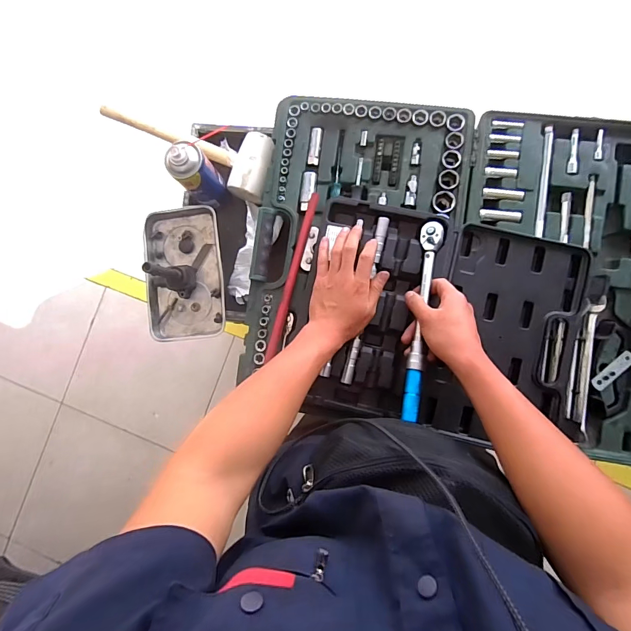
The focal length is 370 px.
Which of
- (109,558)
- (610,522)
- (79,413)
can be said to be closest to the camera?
(109,558)

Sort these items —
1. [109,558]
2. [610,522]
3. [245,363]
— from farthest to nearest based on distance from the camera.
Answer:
1. [245,363]
2. [610,522]
3. [109,558]

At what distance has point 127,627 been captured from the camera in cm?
21.3

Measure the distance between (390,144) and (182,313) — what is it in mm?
468

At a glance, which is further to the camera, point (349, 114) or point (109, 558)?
point (349, 114)

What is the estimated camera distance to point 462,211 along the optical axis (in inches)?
23.79

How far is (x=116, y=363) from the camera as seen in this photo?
1.538 meters

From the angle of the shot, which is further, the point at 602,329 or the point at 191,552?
the point at 602,329

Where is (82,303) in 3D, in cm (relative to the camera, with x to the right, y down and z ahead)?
(-98.3, -5.1, 156.9)

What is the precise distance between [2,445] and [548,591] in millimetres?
1977

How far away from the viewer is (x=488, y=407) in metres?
0.432

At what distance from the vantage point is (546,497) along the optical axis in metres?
0.358

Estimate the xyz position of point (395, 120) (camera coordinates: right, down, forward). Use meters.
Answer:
(0.135, -0.328, 0.627)

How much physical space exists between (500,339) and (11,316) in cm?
188.6

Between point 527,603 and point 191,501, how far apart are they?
25.0 centimetres

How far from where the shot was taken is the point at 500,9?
4.956 ft

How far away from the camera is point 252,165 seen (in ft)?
2.184

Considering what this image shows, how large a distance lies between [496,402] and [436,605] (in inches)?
9.36

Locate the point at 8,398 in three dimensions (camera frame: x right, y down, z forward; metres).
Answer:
(-1.309, 0.355, 1.587)

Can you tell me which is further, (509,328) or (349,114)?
(349,114)

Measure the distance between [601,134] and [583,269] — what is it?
23.1 centimetres

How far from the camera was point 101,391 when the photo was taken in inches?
60.75

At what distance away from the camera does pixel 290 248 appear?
0.633 metres
